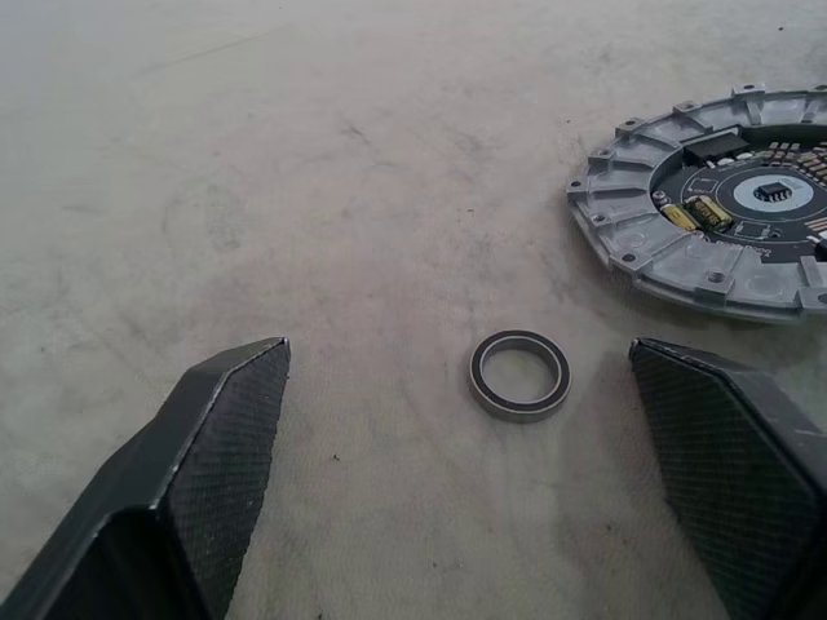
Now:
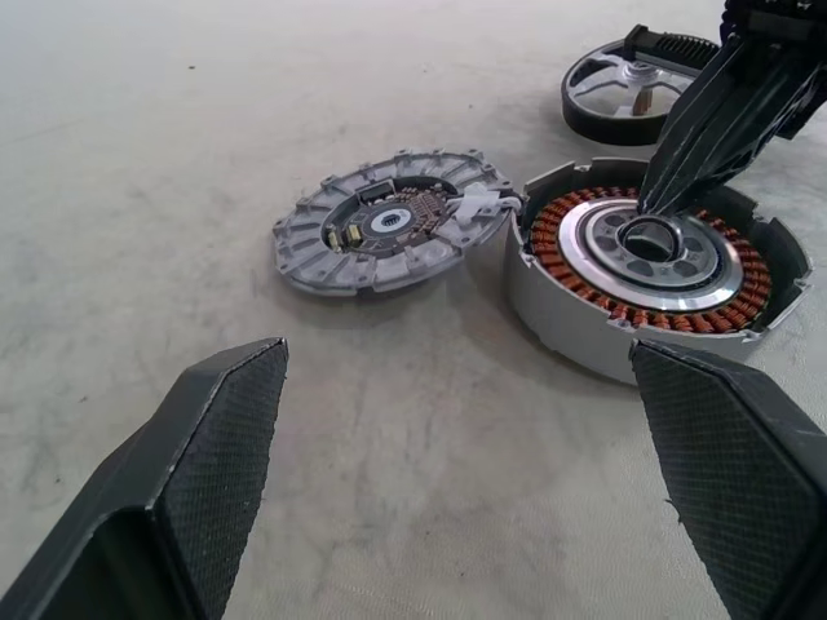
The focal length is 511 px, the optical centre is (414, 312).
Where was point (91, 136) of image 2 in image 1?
[277, 52]
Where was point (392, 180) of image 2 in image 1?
[739, 129]
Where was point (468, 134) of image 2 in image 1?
[795, 68]
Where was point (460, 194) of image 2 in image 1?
out of view
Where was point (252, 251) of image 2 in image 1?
[535, 224]
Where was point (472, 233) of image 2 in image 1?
out of view
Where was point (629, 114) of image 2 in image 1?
out of view
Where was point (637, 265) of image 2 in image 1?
out of view
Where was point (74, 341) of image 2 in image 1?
[301, 348]
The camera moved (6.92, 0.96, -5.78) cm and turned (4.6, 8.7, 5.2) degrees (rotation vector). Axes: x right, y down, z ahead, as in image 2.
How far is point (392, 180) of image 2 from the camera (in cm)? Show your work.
In image 1: (739, 129)
Lens distortion: small
Without the rotation = (739, 129) rotated by (-4.6, -8.7, -5.2) degrees = (619, 164)
Disparity in x = 619 - 392 = 227 px
Pixels from centre = 619 - 414 = 205 px
Depth = (focal length × move right - pixels from centre × move ahead) / disparity = (511 × 6.92 - 205 × (-5.78)) / 227 = (3536.12 - (-1184.9)) / 227 = 4721.02 / 227 = 20.8 cm
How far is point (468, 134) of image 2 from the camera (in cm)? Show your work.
In image 1: (795, 68)
Lens distortion: small
Without the rotation = (795, 68) rotated by (-4.6, -8.7, -5.2) degrees = (657, 109)
Disparity in x = 657 - 468 = 189 px
Pixels from centre = 657 - 414 = 243 px
Depth = (focal length × move right - pixels from centre × move ahead) / disparity = (511 × 6.92 - 243 × (-5.78)) / 189 = (3536.12 - (-1404.54)) / 189 = 4940.66 / 189 = 26.1 cm
